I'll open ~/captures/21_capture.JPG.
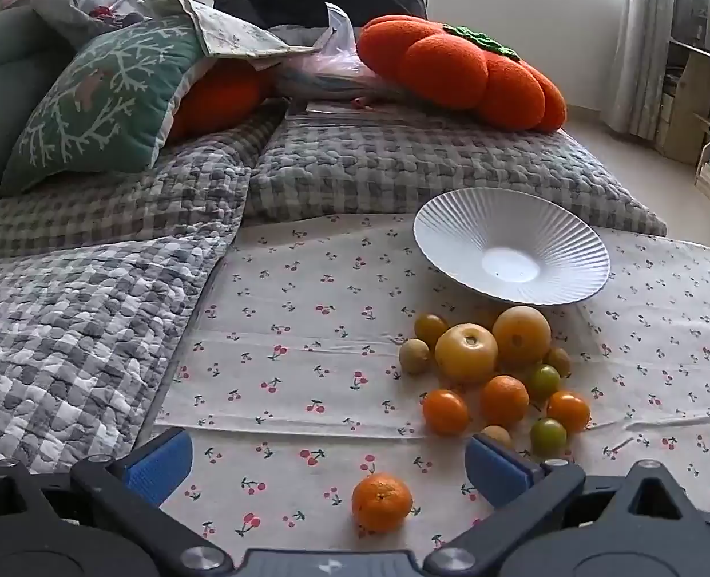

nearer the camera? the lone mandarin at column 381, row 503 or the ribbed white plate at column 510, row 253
The lone mandarin

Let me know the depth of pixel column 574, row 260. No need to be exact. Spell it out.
Four hundred fourteen millimetres

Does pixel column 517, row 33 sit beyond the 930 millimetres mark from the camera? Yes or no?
Yes

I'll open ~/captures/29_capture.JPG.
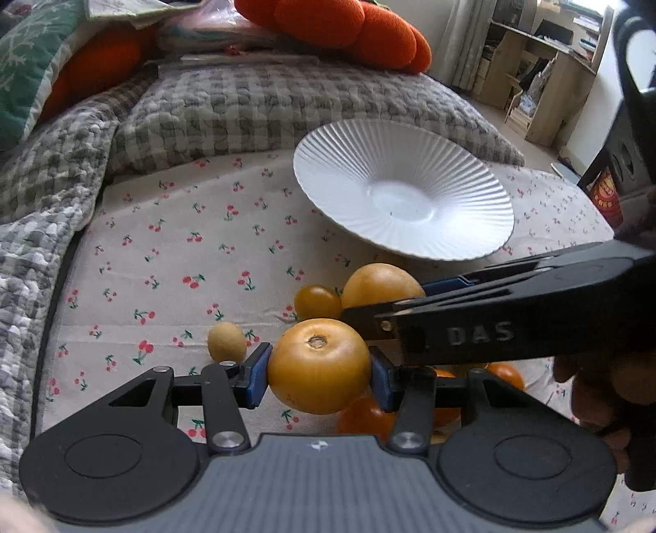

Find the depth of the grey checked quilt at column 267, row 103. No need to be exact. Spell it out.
Two hundred ninety-seven millimetres

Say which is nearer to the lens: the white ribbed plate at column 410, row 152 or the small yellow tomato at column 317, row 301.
The small yellow tomato

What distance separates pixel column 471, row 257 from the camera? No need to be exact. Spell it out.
One hundred ninety-seven millimetres

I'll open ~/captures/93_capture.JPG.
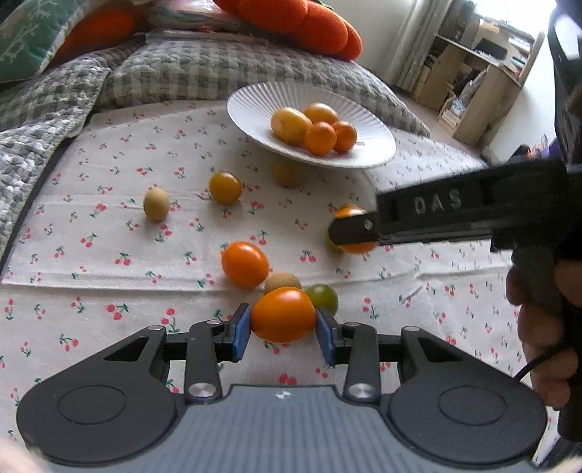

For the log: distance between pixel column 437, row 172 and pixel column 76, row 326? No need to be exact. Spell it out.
Five hundred eleven millimetres

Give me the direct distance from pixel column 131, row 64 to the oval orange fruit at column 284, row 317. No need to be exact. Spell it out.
Four hundred twenty-four millimetres

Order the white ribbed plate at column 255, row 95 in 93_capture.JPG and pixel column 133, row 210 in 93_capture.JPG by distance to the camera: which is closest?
Pixel column 133, row 210 in 93_capture.JPG

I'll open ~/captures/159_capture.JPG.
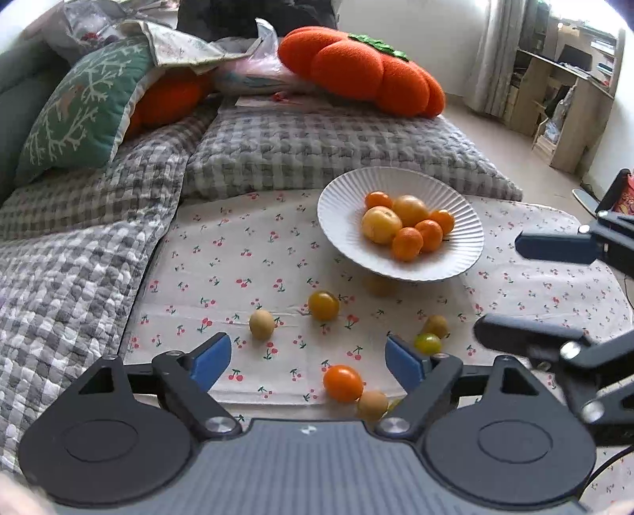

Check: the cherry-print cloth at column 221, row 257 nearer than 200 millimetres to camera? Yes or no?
No

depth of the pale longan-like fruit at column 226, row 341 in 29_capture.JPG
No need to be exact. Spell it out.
One hundred seventy-three millimetres

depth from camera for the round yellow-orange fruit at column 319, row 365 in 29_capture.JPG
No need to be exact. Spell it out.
One hundred twenty millimetres

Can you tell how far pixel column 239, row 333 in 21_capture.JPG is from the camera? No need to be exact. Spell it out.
Three hundred seventy-nine millimetres

